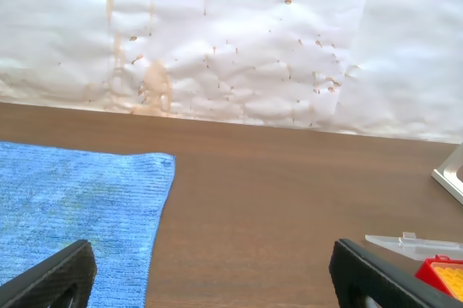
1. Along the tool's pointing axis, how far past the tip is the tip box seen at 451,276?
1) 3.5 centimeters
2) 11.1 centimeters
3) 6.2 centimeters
2) 11.1 centimeters
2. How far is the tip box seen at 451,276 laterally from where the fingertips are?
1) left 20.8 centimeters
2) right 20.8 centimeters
2) right 20.8 centimeters
